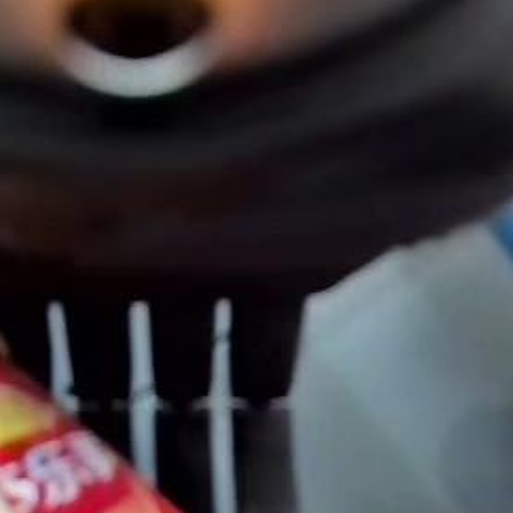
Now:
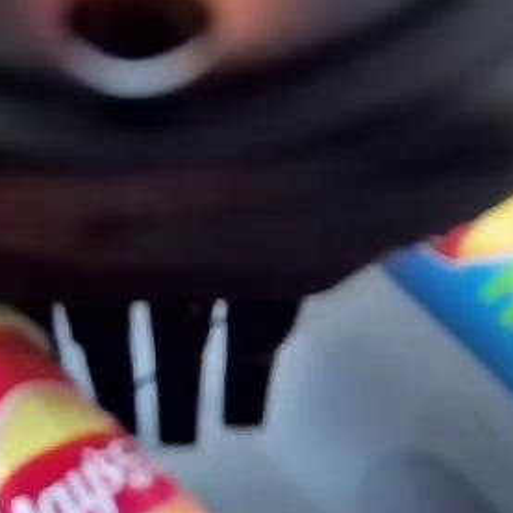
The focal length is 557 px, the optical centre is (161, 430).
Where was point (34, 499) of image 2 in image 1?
moved
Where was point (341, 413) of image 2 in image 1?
[440, 363]
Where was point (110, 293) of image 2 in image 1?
on the gripper
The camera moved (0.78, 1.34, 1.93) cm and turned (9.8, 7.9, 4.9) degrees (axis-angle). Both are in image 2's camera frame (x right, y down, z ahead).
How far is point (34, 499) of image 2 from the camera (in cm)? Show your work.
In image 1: it moved, so can't triangulate
Estimated depth ≈ 9.2 cm
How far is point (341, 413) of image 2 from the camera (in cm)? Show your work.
In image 1: (440, 363)
Lens distortion: small
Corrected for the turn = (440, 363) rotated by (-9.8, -7.9, -4.9) degrees = (345, 441)
Disparity in y = 441 − 413 = 28 px
Pixels from centre = 441 − 430 = 11 px
Depth = (focal length × move down − pixels from centre × move ahead) ÷ disparity = (557 × 1.34 − 11 × 1.93) ÷ 28 = (746.38 − 21.23) ÷ 28 = 725.15 ÷ 28 = 25.9 cm
